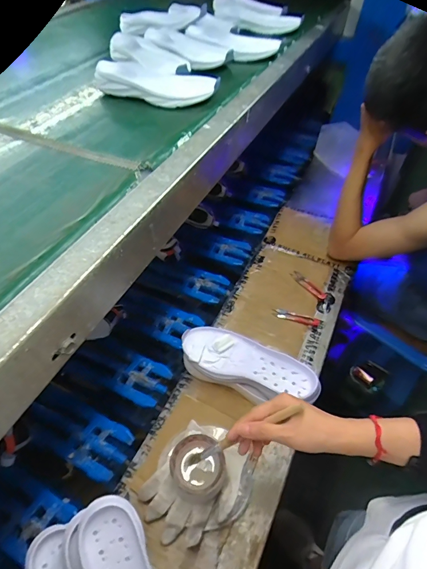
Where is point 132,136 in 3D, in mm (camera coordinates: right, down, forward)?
(-122, -223, 516)

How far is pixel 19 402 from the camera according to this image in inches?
12.45

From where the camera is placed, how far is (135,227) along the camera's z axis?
15.12 inches

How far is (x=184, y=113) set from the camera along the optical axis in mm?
560

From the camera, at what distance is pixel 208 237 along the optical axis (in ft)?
3.184

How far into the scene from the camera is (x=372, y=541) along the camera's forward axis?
0.381m

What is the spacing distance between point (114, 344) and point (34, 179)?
1.396ft

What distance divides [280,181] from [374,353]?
0.632 meters

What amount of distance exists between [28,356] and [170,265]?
62.8 cm

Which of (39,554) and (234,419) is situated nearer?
(39,554)

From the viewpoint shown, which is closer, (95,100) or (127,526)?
(127,526)

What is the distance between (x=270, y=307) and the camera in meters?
0.773

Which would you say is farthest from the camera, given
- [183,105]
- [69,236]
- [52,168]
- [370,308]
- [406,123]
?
[370,308]

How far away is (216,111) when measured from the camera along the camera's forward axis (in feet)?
1.852

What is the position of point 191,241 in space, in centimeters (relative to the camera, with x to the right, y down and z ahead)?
(-6.2, -12.1, 95.9)

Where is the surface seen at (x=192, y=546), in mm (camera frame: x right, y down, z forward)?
(-30, 366, 479)

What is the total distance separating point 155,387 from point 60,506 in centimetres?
24.1

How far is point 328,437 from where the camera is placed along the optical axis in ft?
1.259

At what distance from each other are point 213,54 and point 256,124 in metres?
0.201

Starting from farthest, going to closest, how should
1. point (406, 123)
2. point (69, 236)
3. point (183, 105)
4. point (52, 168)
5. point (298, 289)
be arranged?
point (298, 289)
point (406, 123)
point (183, 105)
point (52, 168)
point (69, 236)

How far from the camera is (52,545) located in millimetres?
445

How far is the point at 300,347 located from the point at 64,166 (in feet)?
1.767

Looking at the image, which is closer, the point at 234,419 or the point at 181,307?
the point at 234,419
